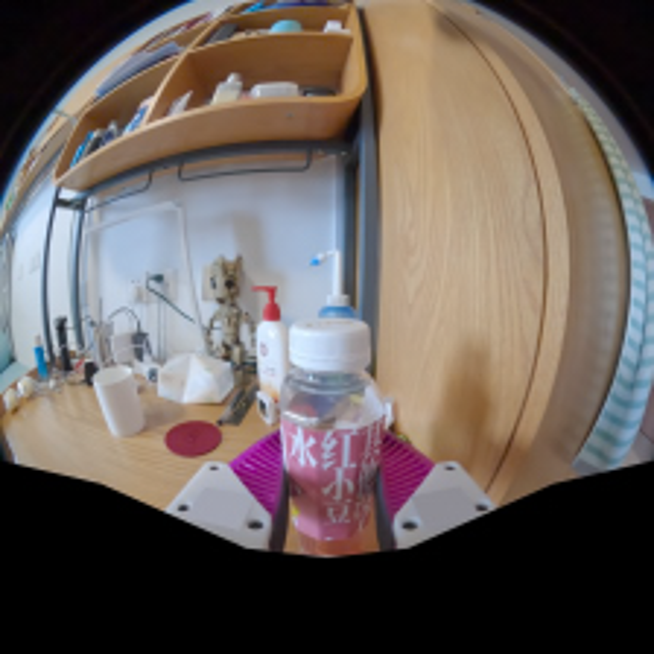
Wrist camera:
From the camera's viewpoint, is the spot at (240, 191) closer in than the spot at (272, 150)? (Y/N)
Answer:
N
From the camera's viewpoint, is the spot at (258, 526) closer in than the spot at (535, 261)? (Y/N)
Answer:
Y
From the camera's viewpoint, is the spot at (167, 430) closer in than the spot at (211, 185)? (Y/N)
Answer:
Y
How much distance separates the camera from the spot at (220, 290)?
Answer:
approximately 43.2 cm
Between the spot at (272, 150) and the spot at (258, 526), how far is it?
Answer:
approximately 56.1 cm
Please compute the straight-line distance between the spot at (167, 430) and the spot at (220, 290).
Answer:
approximately 26.0 cm
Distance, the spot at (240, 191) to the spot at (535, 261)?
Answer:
approximately 62.1 cm
